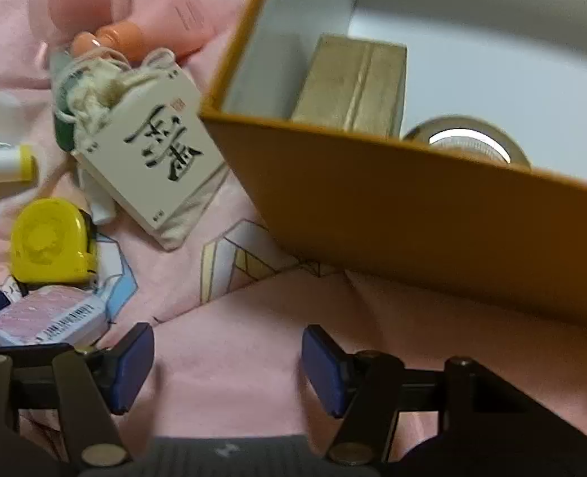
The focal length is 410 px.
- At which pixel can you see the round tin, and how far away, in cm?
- (467, 141), 19.0 centimetres
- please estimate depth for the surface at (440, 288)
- 18.5 centimetres
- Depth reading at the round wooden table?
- I can't answer that: there isn't a round wooden table in the photo.
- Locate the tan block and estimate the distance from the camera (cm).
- (354, 85), 18.0 centimetres
